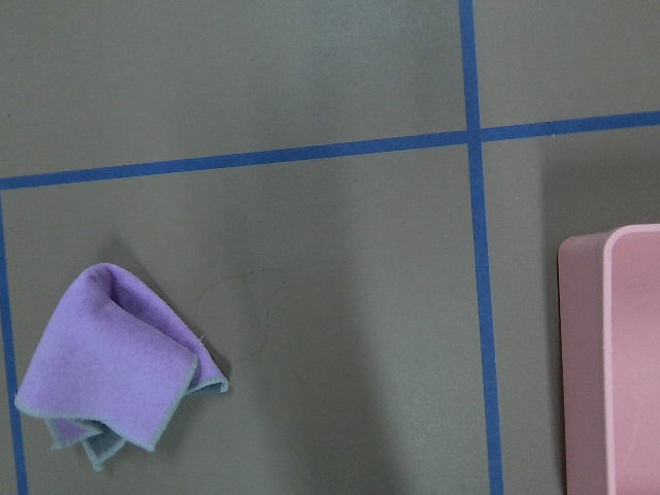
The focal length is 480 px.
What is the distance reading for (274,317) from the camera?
38.4 centimetres

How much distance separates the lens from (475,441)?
0.367 meters

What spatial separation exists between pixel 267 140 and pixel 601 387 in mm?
282

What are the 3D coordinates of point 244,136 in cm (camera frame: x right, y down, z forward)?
(-6.9, -8.7, 38.0)

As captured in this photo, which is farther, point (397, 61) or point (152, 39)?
point (152, 39)

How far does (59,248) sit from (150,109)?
0.142 meters

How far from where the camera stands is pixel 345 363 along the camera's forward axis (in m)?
0.378

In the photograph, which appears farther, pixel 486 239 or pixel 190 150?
pixel 190 150

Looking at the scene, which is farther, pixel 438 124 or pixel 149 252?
pixel 149 252

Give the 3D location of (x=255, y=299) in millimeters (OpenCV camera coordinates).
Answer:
(-61, 43, 385)

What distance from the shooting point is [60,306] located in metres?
0.339

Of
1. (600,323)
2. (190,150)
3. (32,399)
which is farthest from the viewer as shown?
(190,150)

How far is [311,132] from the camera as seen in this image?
1.225 ft

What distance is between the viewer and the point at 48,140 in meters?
0.403

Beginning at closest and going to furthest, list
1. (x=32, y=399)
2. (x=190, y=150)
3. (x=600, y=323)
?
(x=600, y=323) → (x=32, y=399) → (x=190, y=150)

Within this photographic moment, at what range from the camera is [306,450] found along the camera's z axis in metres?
0.385

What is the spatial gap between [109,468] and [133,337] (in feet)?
0.478

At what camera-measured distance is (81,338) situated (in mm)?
338

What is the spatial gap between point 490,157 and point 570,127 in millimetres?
60

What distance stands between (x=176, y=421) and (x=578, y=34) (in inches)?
17.06

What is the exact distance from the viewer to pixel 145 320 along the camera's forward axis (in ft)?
1.260

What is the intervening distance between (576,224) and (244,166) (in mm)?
256

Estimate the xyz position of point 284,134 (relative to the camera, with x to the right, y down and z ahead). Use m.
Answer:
(-0.037, -0.088, 0.376)
